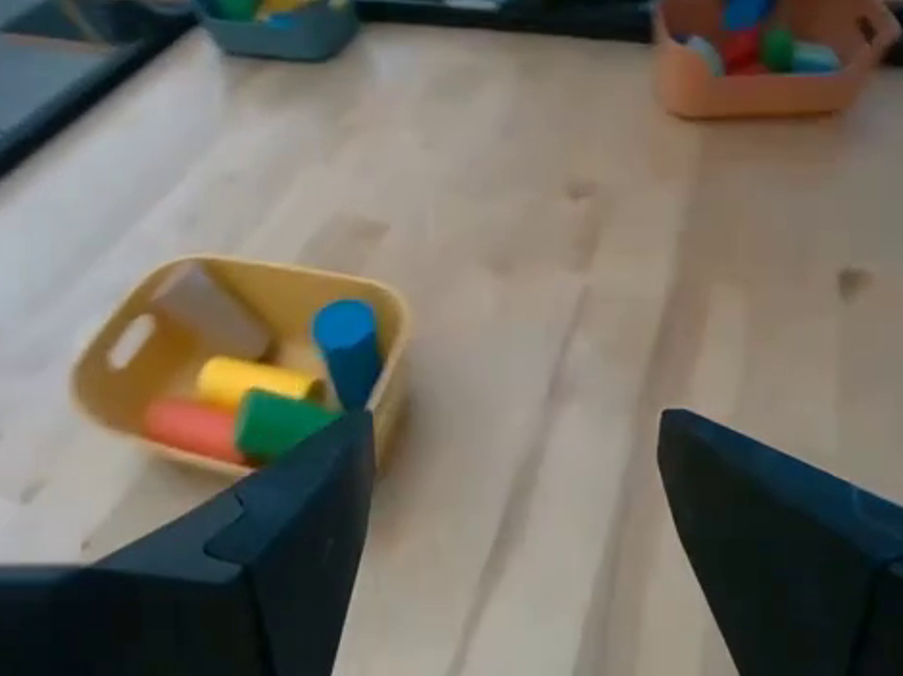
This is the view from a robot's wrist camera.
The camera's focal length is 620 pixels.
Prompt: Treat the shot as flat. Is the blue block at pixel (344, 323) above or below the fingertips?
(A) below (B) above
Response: B

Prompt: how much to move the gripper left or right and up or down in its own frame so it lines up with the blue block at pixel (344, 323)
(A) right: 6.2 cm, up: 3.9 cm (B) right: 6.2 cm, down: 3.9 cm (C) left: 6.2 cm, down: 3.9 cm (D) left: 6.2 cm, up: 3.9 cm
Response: C

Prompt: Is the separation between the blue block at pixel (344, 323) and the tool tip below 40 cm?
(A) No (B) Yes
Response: B

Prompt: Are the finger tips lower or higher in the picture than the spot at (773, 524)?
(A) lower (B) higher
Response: B

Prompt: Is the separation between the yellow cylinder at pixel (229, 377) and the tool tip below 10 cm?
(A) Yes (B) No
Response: B

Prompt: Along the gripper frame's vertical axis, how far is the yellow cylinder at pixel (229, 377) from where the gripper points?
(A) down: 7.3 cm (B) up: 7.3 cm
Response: A

